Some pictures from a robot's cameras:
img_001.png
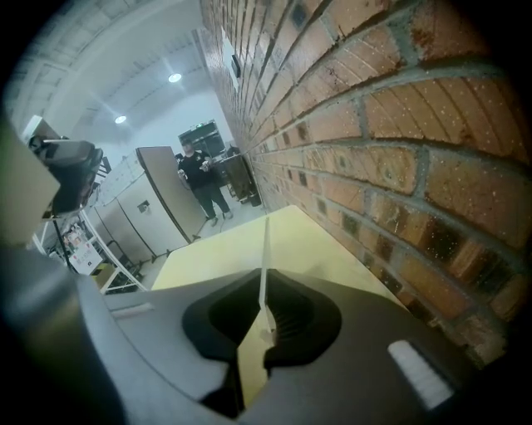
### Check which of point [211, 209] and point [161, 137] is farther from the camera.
point [161, 137]

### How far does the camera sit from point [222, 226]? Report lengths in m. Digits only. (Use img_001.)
2.30

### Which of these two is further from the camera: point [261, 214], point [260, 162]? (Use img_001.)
point [261, 214]

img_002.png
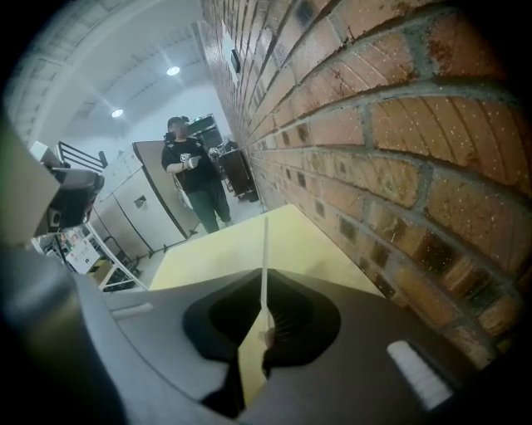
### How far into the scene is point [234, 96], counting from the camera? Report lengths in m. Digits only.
0.78

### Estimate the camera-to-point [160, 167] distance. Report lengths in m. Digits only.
1.74

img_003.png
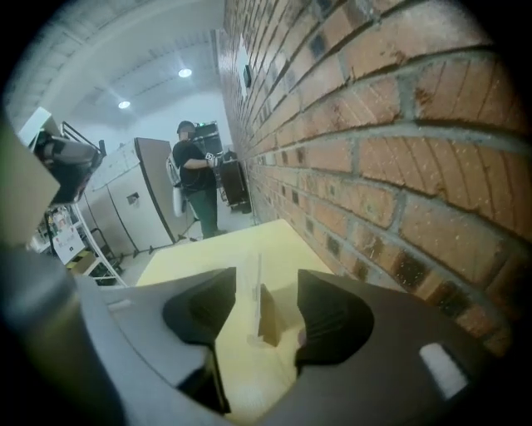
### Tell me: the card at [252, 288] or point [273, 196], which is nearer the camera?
card at [252, 288]

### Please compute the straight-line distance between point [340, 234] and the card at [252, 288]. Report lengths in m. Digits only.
0.23

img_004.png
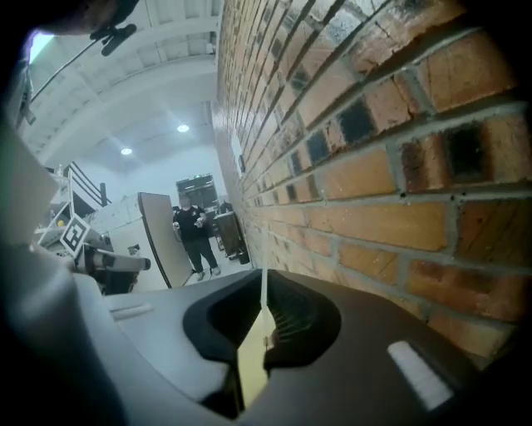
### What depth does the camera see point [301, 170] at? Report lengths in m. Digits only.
0.24

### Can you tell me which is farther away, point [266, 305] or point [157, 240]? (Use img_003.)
point [157, 240]

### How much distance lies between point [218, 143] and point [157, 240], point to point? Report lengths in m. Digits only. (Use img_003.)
4.45

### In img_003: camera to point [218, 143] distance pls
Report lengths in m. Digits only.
4.70

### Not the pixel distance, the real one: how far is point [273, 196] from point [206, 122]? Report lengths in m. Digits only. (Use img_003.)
5.38

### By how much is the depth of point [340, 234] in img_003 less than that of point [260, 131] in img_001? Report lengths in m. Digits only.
0.34

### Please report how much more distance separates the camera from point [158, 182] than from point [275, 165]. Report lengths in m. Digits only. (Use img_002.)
1.09

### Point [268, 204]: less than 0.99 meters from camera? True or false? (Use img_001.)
false

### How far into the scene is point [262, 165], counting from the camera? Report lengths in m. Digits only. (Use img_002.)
0.87

